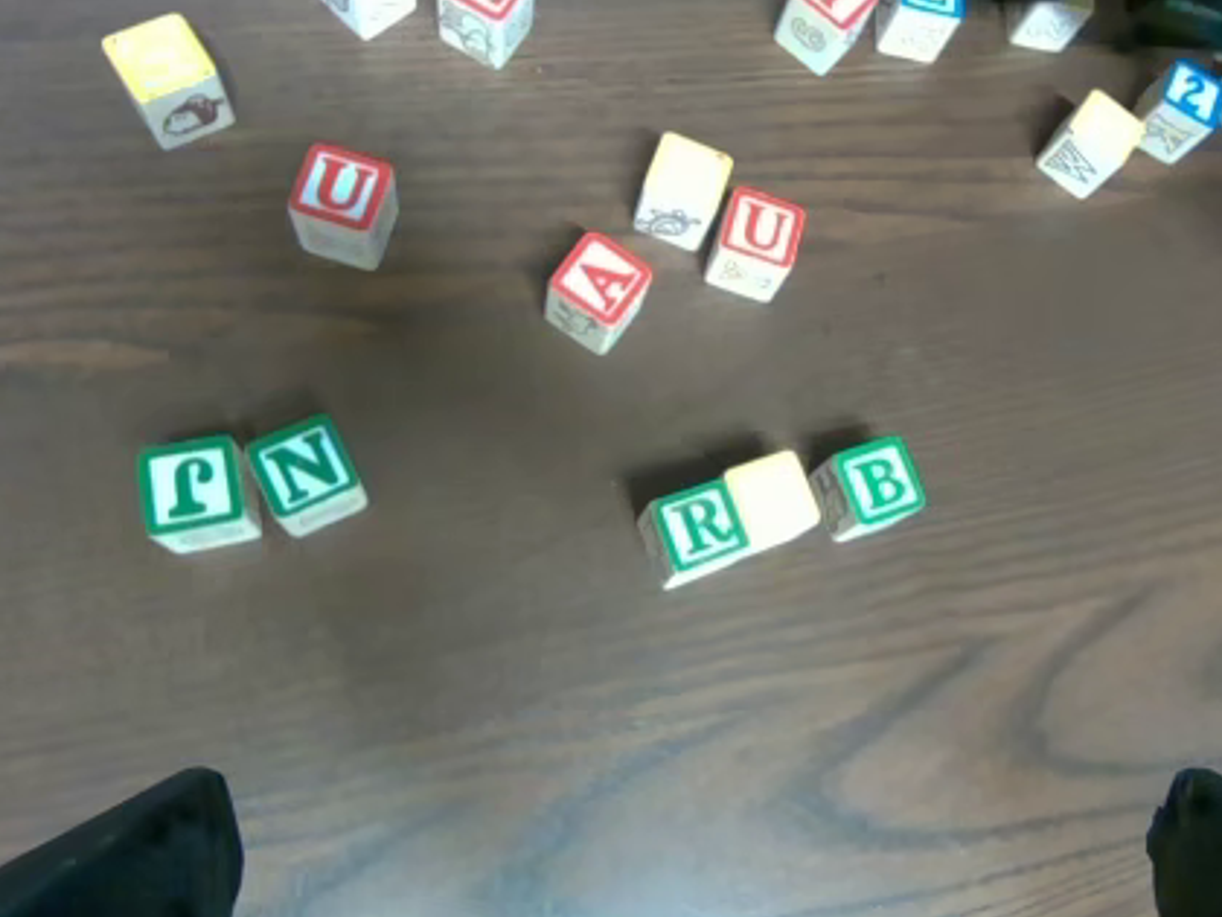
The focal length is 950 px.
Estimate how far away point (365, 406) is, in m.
0.356
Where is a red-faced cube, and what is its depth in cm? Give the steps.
Location: (341, 208)
Edges: (327, 258), (361, 156)
Size in the image = √((361 − 327)² + (258 − 156)²) = 108 px
Actual size ≈ 4.0 cm
Depth = focal length × actual size / size in the image = 950 × 4.0 / 108 = 35.2 cm
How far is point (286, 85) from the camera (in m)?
0.382
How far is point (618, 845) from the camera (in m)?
0.336
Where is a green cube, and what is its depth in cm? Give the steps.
Location: (309, 478)
Edges: (285, 428), (327, 524)
Size in the image = √((327 − 285)² + (524 − 428)²) = 105 px
Actual size ≈ 3.6 cm
Depth = focal length × actual size / size in the image = 950 × 3.6 / 105 = 32.6 cm
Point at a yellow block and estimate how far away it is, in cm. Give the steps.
Location: (161, 56)
Edges: (119, 73), (198, 42)
Size in the image = √((198 − 119)² + (73 − 42)²) = 85 px
Actual size ≈ 3.0 cm
Depth = focal length × actual size / size in the image = 950 × 3.0 / 85 = 33.5 cm
